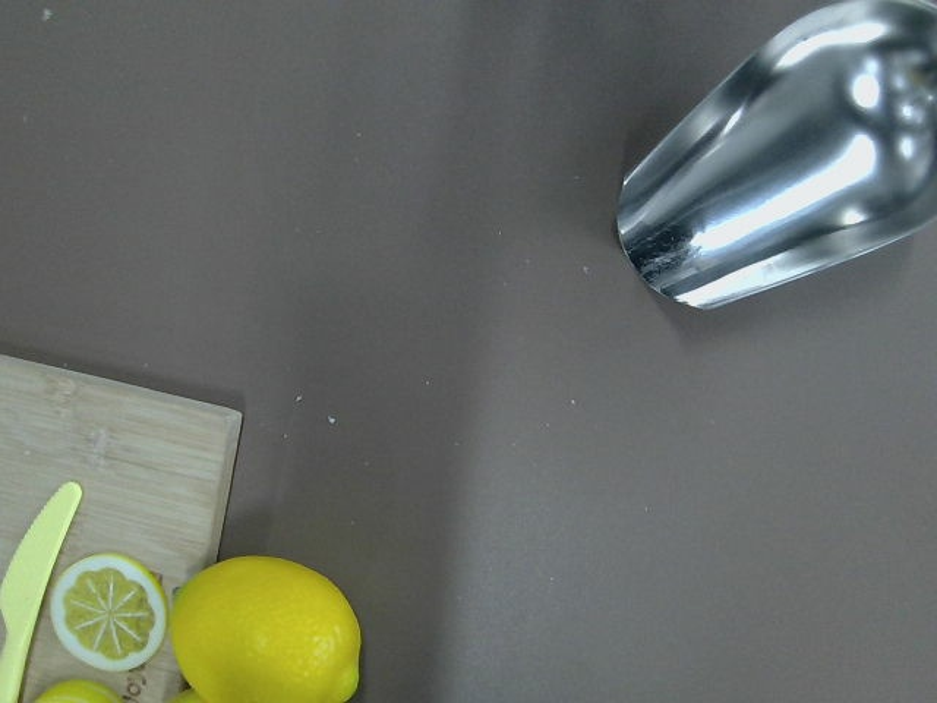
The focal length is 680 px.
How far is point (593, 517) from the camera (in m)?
0.32
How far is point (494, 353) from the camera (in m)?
0.33
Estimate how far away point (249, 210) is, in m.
0.33
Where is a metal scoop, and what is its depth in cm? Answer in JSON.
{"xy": [801, 167], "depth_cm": 28.4}
